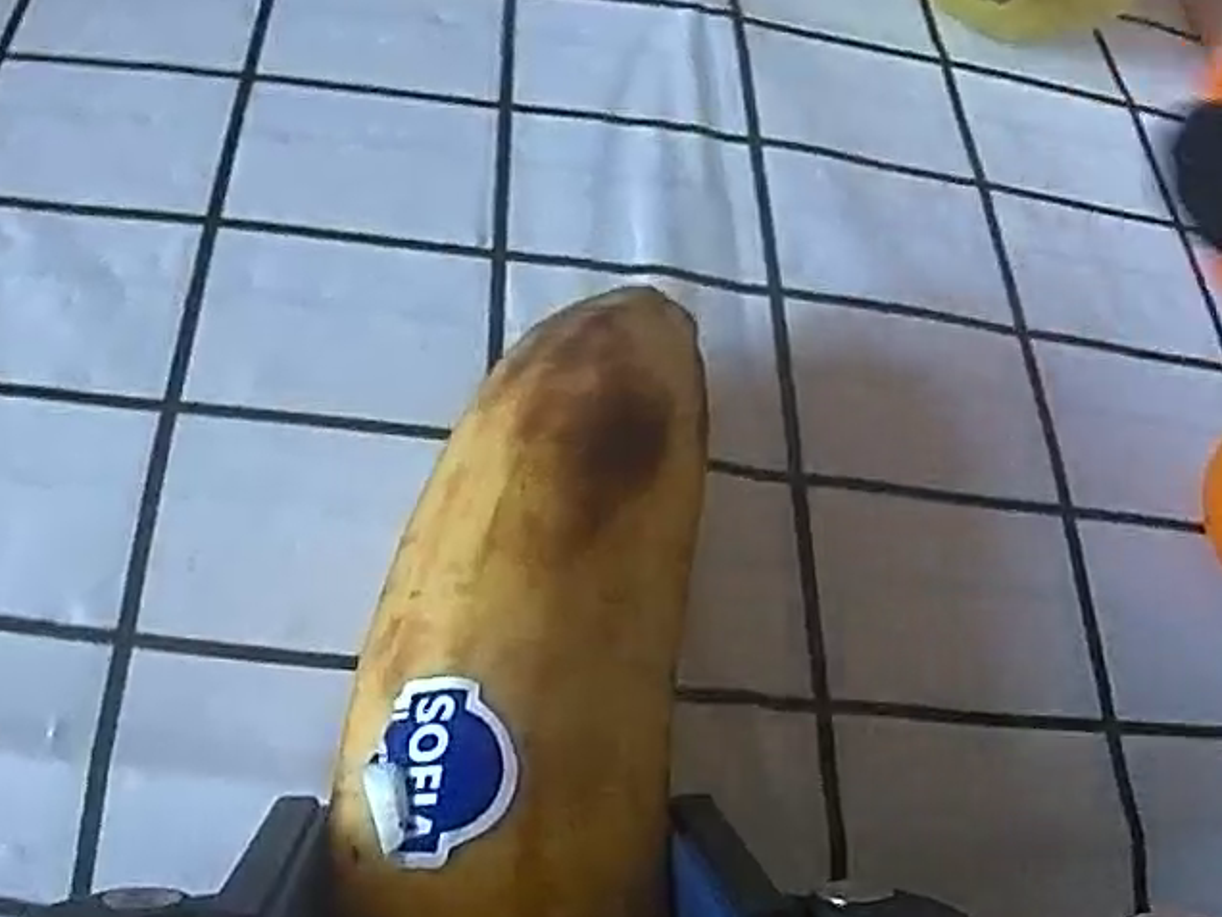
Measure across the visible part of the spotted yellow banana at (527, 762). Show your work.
Physical span ≈ 3.4 cm
Edges: (330, 773), (674, 755)
Apparent span = sqrt((674 - 330)^2 + (773 - 755)^2) = 344 px
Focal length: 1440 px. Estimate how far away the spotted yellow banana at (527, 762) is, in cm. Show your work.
Distance = focal length * physical span / apparent span = 1440 * 3.4 / 344 = 14.2 cm
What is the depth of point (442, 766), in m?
0.135
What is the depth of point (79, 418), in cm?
20.3
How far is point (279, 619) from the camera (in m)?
0.189
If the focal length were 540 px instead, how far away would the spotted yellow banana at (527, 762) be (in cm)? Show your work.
Distance = focal length * physical span / apparent span = 540 * 3.4 / 344 = 5.3 cm
